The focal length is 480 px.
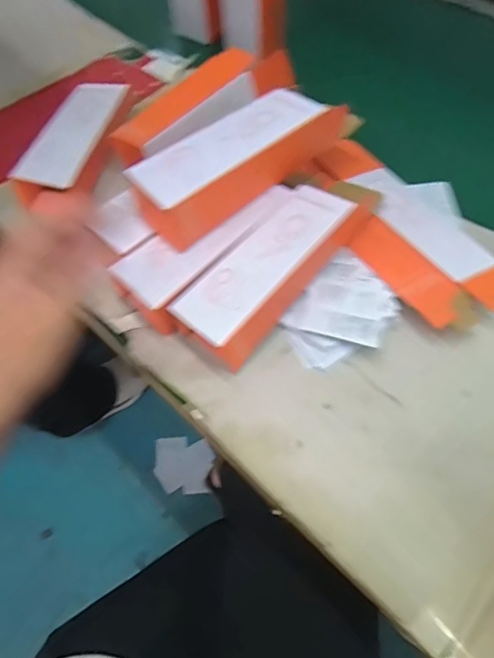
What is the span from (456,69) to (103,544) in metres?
1.21

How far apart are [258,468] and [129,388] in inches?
33.66

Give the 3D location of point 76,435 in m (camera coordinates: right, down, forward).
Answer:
(-0.411, 0.258, 1.156)

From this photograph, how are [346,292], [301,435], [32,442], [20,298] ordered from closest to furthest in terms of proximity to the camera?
1. [20,298]
2. [301,435]
3. [346,292]
4. [32,442]

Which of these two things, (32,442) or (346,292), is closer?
(346,292)

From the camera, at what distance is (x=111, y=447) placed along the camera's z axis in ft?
3.78

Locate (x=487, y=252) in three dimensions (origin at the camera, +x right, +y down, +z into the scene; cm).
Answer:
(23.5, -7.4, 46.8)

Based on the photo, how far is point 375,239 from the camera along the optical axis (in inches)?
18.36

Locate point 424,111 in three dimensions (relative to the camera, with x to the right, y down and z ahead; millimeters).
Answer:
(357, -436, 961)

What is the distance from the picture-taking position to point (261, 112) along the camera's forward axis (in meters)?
0.43

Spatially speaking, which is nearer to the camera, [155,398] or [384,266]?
[384,266]

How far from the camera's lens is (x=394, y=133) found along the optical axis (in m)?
1.01

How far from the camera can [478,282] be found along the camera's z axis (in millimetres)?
437

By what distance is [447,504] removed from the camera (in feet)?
1.20

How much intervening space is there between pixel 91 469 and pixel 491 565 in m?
0.96

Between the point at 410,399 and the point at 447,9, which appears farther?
the point at 447,9

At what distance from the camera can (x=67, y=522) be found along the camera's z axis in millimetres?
1085

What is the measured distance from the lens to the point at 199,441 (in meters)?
1.16

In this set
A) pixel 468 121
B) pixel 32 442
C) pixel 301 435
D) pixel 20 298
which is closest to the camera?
pixel 20 298

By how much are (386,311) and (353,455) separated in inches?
5.22

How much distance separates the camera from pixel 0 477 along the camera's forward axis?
3.565ft

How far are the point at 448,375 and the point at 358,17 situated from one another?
775mm
